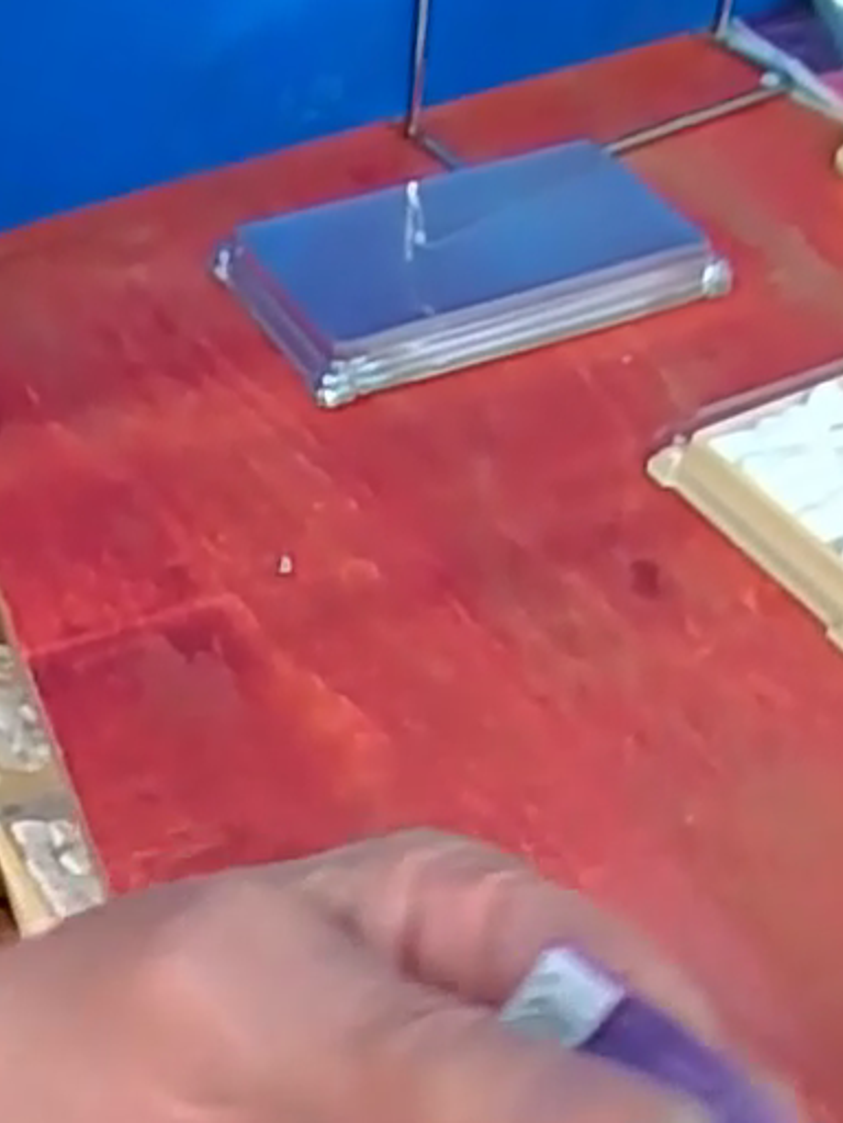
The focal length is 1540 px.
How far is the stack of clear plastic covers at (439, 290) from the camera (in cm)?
47.1
